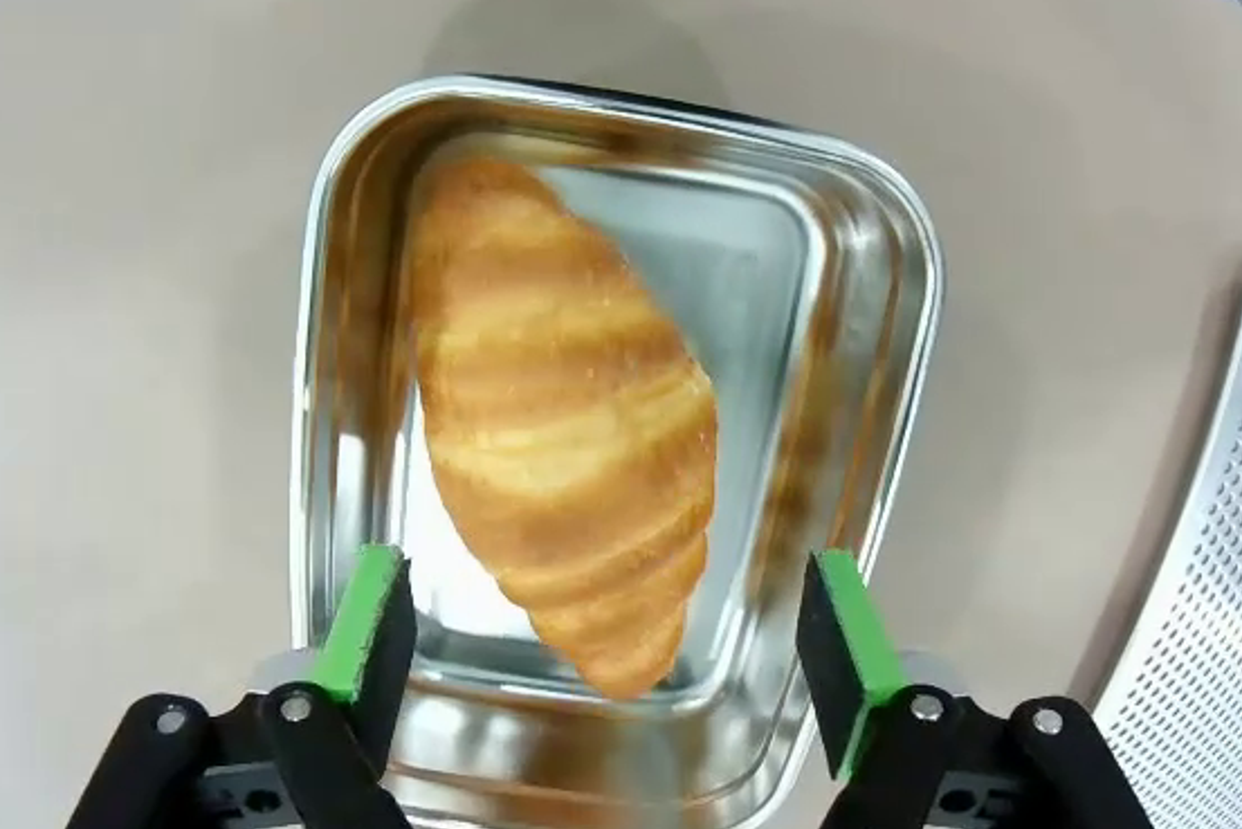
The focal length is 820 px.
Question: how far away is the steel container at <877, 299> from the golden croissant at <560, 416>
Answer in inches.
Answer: 3.0

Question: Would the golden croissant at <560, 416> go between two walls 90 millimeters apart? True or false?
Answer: True.

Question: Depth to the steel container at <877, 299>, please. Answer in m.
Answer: 0.177

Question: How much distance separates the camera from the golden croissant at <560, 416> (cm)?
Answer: 17.0

